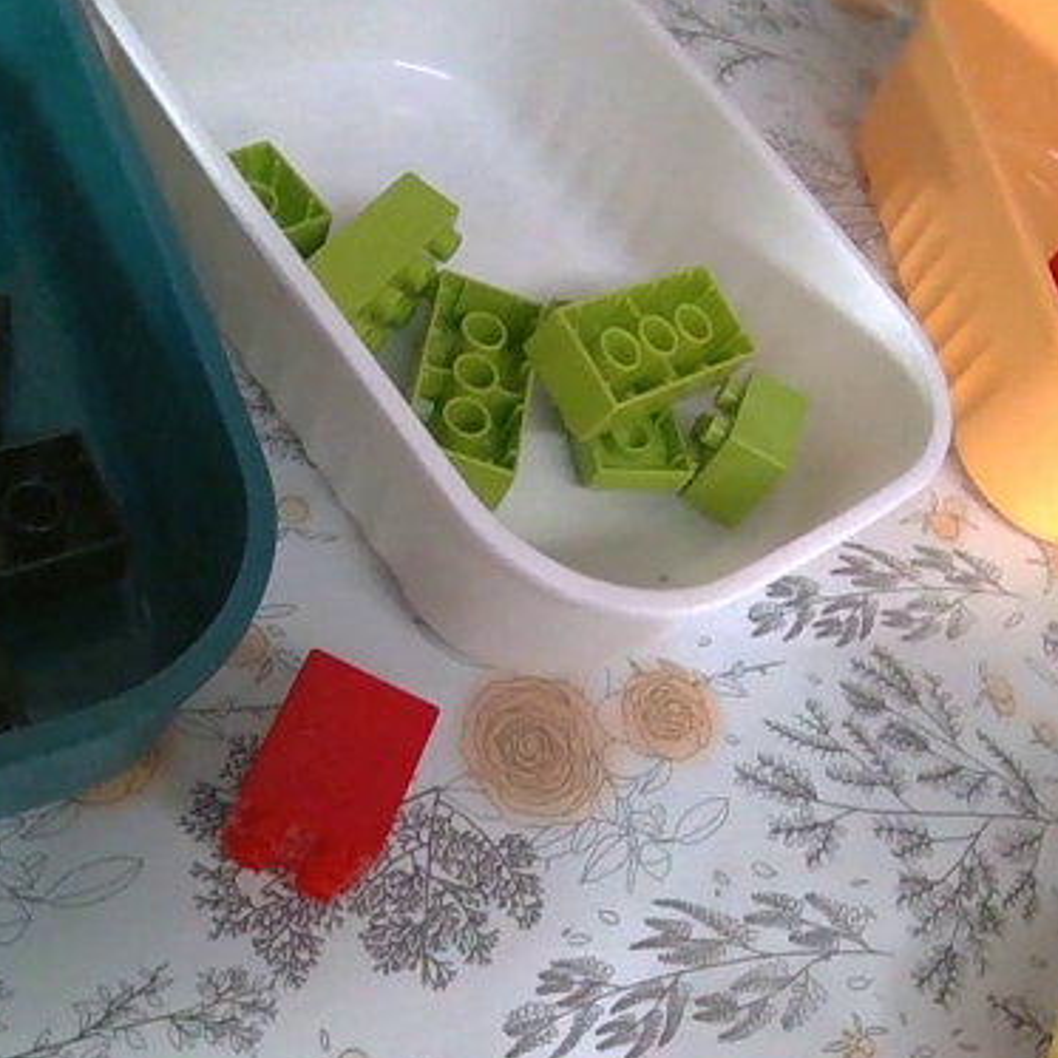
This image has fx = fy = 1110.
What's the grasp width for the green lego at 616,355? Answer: Around 36 mm, I'd say.
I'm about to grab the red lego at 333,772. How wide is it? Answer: Looks like 31 mm.
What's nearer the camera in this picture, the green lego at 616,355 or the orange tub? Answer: The green lego, I think.
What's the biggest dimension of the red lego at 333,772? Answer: Around 46 mm long.
